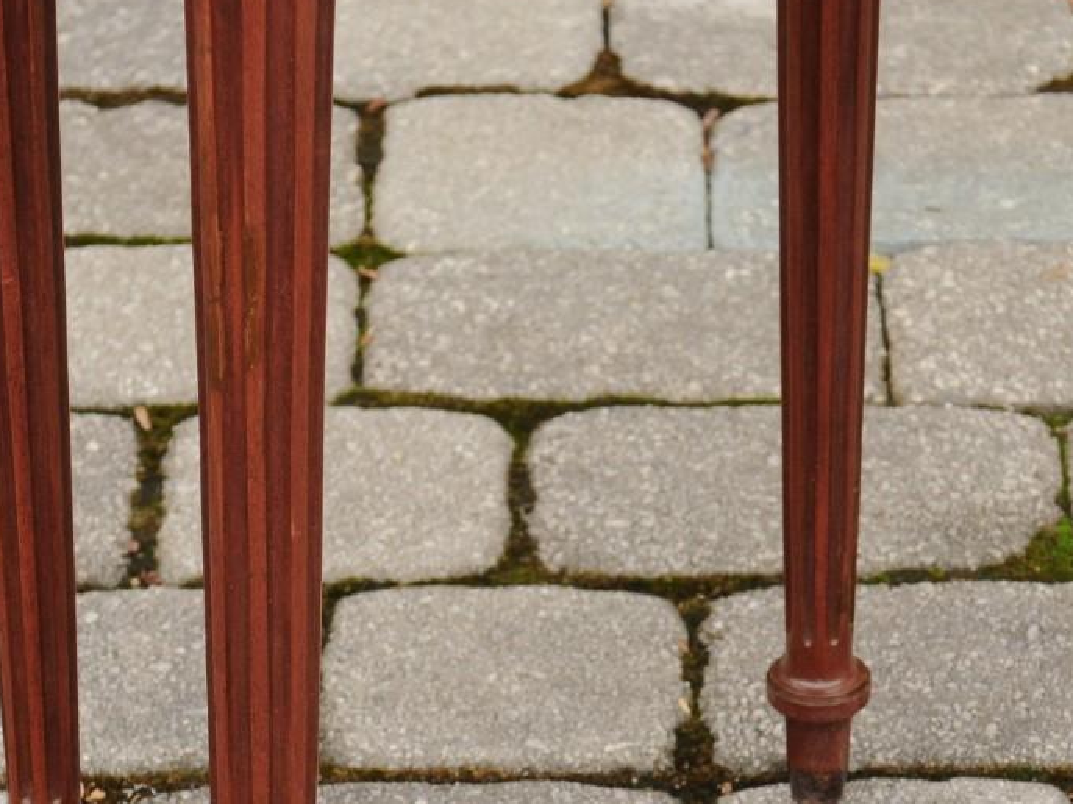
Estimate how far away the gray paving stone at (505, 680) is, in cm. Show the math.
Edges: (322, 680), (684, 680)
True size ~ 30.7 cm
Size in pixels = 684 - 322 = 362 px
Focal length ~ 6070 px
Depth = focal length * true size / size in pixels = 6070 * 30.7 / 362 = 514.8 cm
